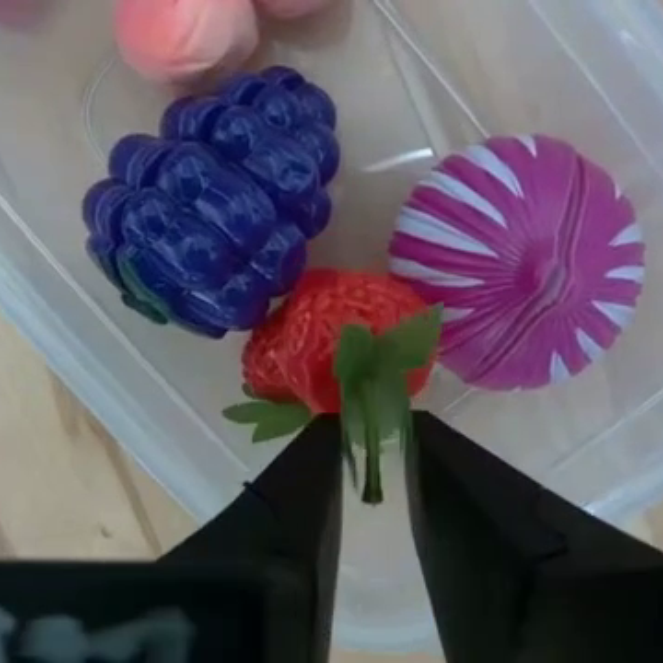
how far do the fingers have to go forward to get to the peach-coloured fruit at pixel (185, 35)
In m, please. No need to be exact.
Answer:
0.04 meters
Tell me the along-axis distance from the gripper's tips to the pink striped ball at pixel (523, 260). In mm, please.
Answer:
15 millimeters
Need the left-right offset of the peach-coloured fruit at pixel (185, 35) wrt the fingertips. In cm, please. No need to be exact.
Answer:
left by 4 centimeters
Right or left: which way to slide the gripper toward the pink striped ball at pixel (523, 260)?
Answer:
right
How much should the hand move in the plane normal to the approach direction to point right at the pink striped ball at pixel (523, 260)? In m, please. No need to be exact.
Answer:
right by 0.03 meters; up by 0.03 meters
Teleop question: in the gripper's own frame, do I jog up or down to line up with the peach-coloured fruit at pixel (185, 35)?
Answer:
up
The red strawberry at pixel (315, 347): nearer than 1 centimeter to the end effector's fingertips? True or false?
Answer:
false
